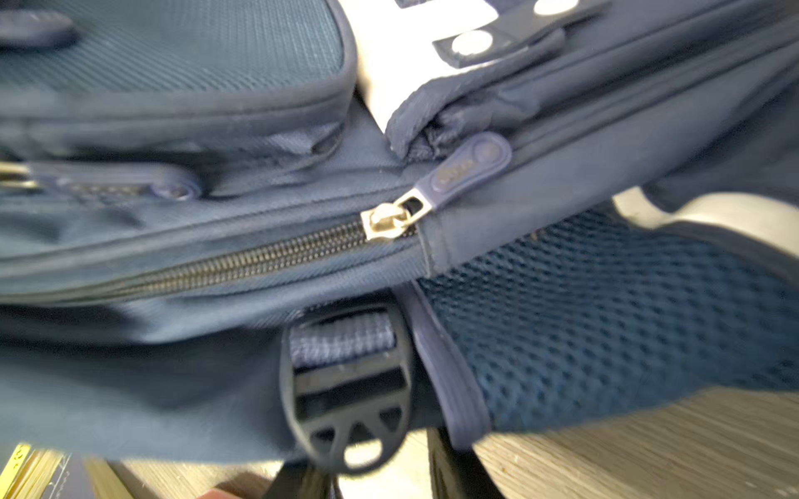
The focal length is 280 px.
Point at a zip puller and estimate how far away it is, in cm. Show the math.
Location: (478, 161)
Endpoints: (364, 230), (507, 141)
Apparent span = √((507 - 364)² + (230 - 141)²) = 168 px
Actual span ≈ 3.9 cm
Distance = focal length · actual span / apparent span = 280 · 3.9 / 168 = 6.5 cm
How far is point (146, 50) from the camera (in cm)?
6.1
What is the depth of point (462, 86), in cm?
6.8
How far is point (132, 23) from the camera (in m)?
0.068
